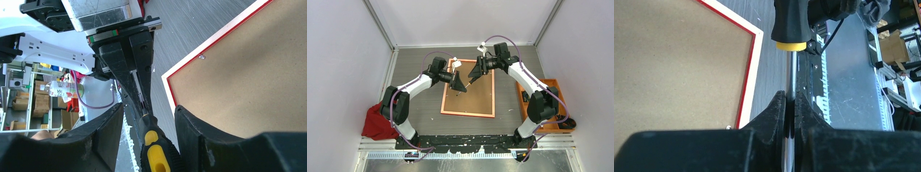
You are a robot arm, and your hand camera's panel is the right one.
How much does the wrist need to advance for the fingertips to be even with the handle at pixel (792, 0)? roughly 0.008 m
